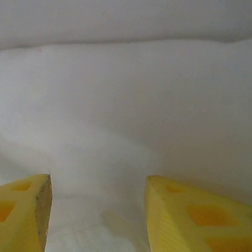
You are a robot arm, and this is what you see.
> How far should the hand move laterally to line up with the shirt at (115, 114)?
8 millimeters to the right.
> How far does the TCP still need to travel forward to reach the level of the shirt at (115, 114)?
About 32 millimeters.
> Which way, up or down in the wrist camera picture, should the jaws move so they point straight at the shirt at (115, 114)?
Up.
